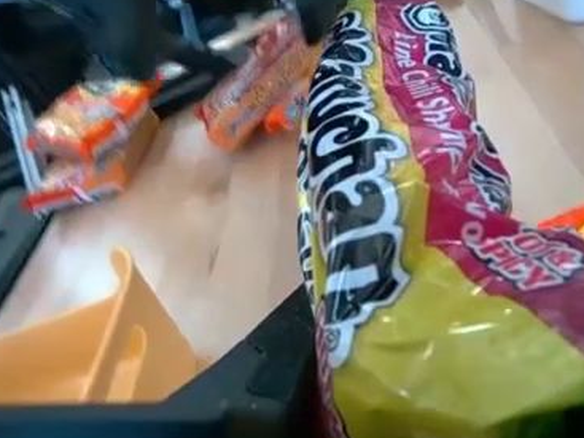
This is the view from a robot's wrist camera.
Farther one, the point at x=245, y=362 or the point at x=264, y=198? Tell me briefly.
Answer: the point at x=264, y=198
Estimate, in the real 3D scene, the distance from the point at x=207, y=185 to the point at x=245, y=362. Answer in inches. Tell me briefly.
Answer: My estimate is 15.7 inches.
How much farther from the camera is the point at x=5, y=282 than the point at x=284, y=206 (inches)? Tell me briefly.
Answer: Looks like 5.3 inches.
